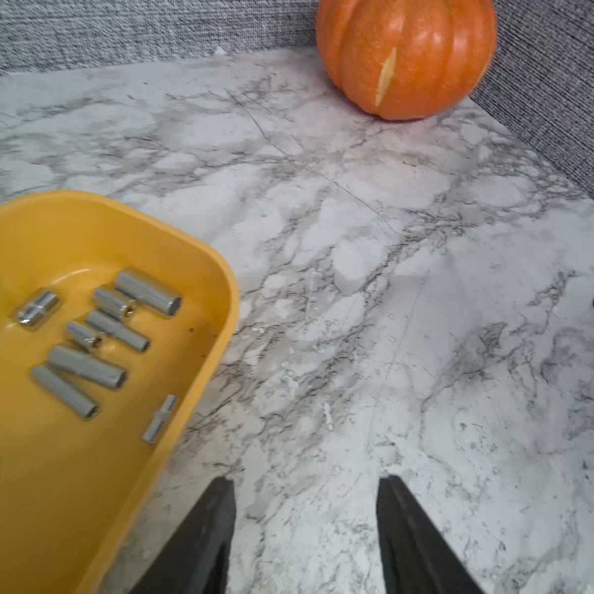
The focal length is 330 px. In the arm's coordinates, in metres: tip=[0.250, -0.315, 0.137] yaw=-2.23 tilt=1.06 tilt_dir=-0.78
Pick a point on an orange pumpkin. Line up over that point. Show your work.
Orange pumpkin: at (406, 52)
Going straight down, the gripper lands at: (254, 511)
Offset right in the image ≈ 0.117 m
Offset up in the image ≈ 0.381 m
Image right, in the arm's axes = (cos(yaw), sin(yaw)) = (cos(-2.23), sin(-2.23)) = (-0.612, -0.790)
Image up, in the arm's axes = (-sin(yaw), cos(yaw)) = (0.790, -0.612)
Move = offset right × image right + offset up × image up = 0.117 × (-0.612, -0.790) + 0.381 × (0.790, -0.612) = (0.229, -0.326) m
Target = tip + move = (0.250, -0.315) + (0.229, -0.326) = (0.479, -0.641) m
Length of the move = √(0.229² + (-0.326)²) = 0.398 m
Lined up before the move (within 0.02 m)? 0.398 ≥ 0.02, so no
